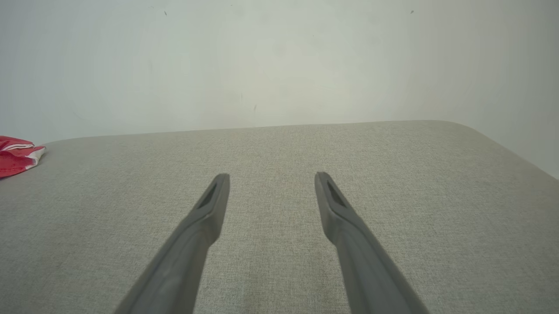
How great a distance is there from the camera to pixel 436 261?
0.579 ft

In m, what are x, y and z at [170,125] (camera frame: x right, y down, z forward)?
(-0.338, -0.150, 0.655)

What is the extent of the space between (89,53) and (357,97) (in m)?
0.750

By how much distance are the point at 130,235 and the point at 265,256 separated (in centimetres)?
14.7

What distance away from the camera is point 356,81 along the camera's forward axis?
55.6 centimetres

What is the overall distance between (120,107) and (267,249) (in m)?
0.701

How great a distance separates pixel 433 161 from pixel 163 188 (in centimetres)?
36.8

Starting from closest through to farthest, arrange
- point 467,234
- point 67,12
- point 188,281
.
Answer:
point 188,281 → point 467,234 → point 67,12

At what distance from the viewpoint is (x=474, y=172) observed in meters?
0.269

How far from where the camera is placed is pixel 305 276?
0.572ft

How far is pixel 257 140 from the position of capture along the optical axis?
386mm

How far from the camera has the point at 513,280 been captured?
0.158m

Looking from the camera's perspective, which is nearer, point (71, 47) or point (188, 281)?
point (188, 281)

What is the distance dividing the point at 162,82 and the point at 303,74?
1.295 ft

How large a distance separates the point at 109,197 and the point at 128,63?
49.1 centimetres

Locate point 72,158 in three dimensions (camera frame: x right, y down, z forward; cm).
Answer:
(-38.8, -2.9, 38.3)

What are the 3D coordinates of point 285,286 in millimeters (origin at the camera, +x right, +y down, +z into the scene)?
(4, 91, 170)

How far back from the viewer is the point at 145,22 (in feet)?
1.705

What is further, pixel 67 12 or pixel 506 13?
pixel 67 12

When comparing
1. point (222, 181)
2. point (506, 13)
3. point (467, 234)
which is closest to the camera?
point (222, 181)

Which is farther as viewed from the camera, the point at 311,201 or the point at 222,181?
the point at 311,201

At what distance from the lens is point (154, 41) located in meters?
0.541

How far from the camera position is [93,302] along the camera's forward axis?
171 mm
